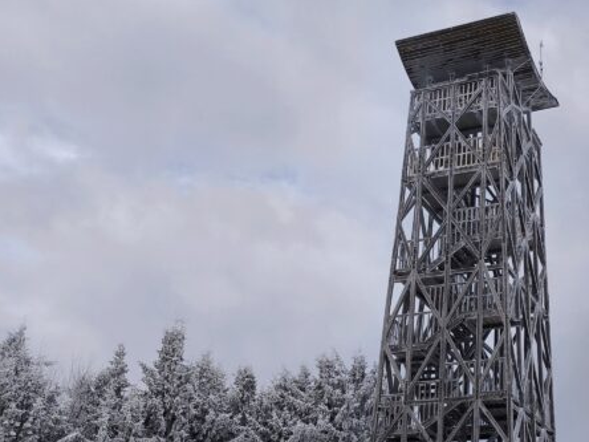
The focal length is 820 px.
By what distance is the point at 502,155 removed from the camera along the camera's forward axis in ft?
71.7

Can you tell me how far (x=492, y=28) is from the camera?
74.8 ft

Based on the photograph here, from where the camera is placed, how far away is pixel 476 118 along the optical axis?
2344cm

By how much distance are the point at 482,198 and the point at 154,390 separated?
11255 mm

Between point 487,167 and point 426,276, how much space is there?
11.2 feet

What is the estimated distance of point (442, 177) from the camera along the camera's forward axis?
74.8 ft

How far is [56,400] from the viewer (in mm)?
25170

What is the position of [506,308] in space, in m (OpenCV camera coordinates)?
(5.24, 2.13, 19.69)

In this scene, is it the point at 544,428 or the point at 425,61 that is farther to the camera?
the point at 425,61

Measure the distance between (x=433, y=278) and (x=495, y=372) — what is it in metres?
3.35

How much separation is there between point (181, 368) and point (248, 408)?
2392 mm

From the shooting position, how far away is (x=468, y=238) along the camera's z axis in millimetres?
21481

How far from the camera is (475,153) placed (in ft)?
74.2

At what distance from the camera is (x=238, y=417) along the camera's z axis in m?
25.4

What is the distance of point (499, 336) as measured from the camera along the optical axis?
20242mm

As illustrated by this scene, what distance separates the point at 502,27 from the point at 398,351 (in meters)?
9.40

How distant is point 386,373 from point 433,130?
7.67 m

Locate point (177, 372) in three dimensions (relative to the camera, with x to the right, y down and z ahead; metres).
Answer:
(-3.48, 4.60, 25.38)

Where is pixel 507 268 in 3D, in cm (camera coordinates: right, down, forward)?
(545, 118, 2043)

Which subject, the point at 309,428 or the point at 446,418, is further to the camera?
the point at 309,428
